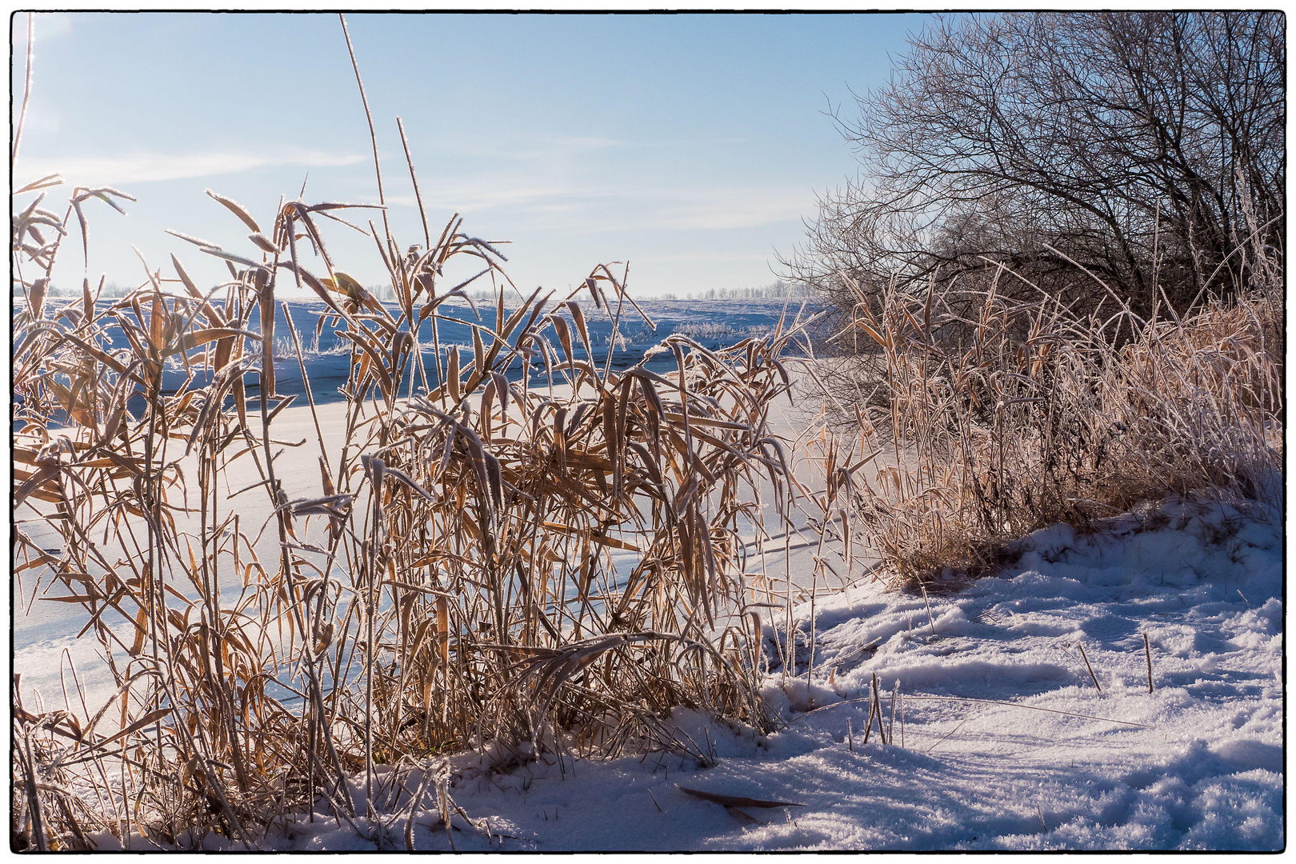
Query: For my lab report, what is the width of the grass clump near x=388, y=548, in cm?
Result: 180.0 cm
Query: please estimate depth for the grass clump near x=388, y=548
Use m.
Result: 2.292 m
